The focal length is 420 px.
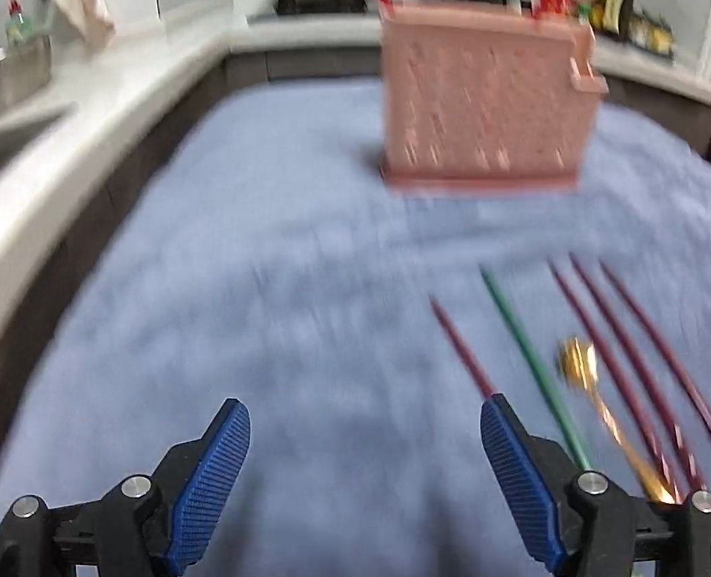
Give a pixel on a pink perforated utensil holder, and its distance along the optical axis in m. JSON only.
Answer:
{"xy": [488, 95], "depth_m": 0.270}

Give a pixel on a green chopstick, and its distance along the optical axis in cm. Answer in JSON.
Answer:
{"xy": [532, 365], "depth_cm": 20.4}

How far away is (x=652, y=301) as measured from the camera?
234 mm

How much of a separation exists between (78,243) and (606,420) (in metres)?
0.420

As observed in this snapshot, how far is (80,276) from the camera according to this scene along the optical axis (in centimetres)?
31.7

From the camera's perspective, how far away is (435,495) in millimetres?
160

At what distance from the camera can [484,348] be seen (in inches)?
8.42

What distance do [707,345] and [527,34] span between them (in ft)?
0.809

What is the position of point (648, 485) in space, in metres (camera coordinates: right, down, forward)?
(0.141, 0.095, 0.147)

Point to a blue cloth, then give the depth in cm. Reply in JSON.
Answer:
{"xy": [261, 292], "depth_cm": 24.4}

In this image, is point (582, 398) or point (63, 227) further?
point (63, 227)

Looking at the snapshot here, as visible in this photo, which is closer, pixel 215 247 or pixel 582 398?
pixel 582 398

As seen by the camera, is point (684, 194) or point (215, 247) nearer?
point (215, 247)

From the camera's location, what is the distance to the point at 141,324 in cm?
22.3

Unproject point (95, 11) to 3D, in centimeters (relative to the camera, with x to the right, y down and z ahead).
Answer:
(-52.7, -55.9, 58.0)

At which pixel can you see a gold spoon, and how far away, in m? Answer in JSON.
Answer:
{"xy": [578, 365], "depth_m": 0.196}

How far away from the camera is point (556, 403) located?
18.6cm

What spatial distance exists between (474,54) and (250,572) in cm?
32.3

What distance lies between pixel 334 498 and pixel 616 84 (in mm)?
1047

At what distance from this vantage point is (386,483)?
6.47 inches

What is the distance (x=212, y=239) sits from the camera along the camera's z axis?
0.287 meters
